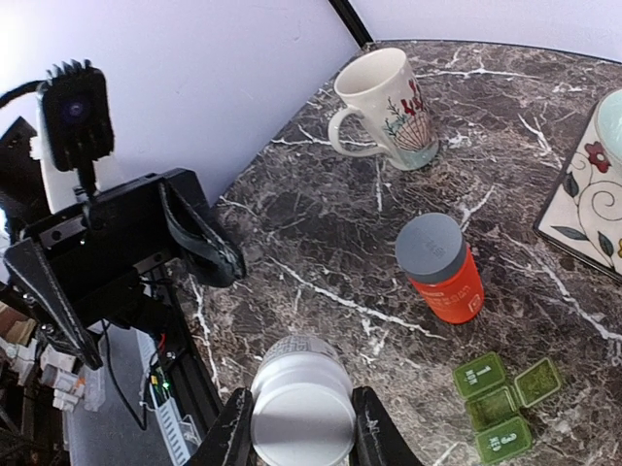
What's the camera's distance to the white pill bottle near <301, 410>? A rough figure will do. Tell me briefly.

8 cm, roughly.

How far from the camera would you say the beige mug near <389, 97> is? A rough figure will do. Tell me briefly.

Depth: 32 cm.

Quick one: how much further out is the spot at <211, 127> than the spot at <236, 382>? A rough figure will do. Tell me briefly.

27 cm farther.

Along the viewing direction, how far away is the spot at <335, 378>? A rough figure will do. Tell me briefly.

About 9 cm from the camera.

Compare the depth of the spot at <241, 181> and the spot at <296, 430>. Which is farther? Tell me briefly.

The spot at <241, 181> is the farther one.

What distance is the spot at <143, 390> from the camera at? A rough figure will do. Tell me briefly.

48 cm.

